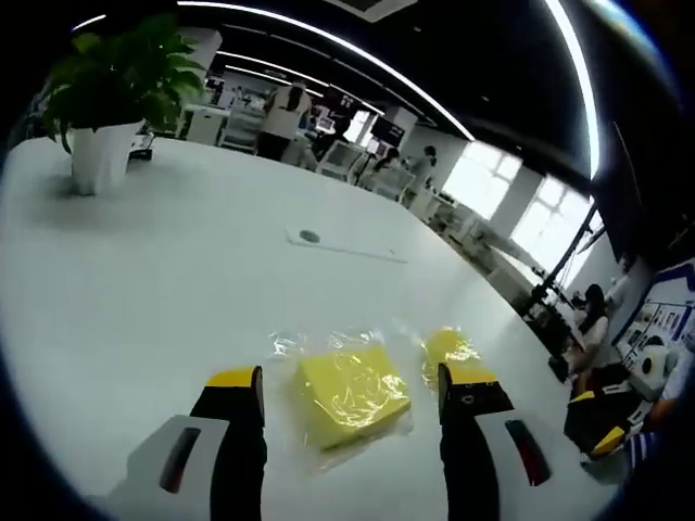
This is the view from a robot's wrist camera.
the surface at [332, 350] to the desk located at [163, 271] dist (metres): 0.220
the surface at [421, 309] to the surface at [386, 280] dist (metres): 0.087
the surface at [316, 223] to the surface at [315, 377] dist (metres): 0.388
the surface at [497, 210] to the surface at [378, 206] dist (metres): 4.641
the desk located at [163, 271] distance from viewpoint (metres): 0.202
camera-to-surface at [315, 377] distance (metres): 0.160
foreground pick, the surface at [497, 210] vs the surface at [378, 206]: surface at [378, 206]
the surface at [332, 350] camera depth (metres): 0.239
